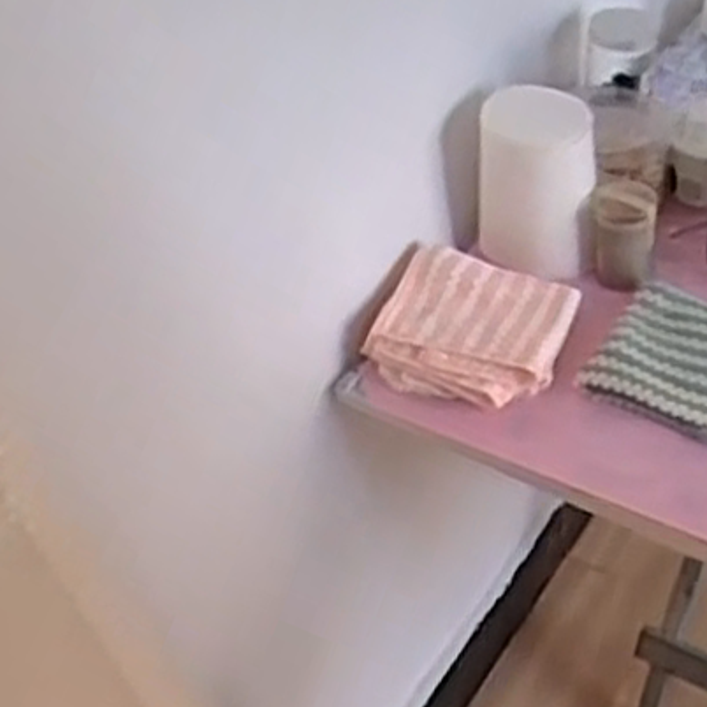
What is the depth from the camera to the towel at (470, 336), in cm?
89.5
